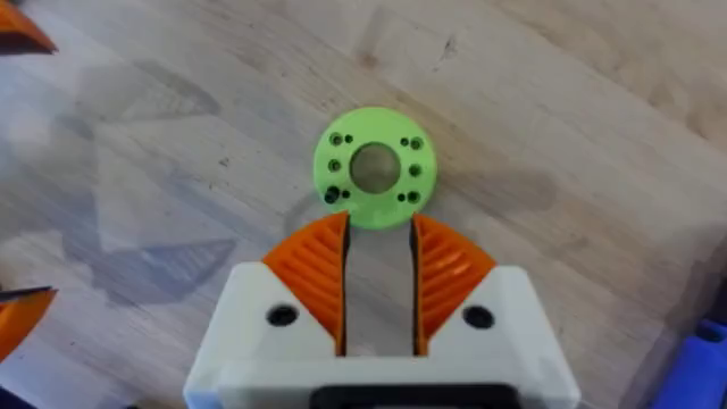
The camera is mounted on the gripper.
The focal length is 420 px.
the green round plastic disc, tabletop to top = 2.1 cm.
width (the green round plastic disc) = 8.7 cm.
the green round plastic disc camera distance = 31.2 cm.
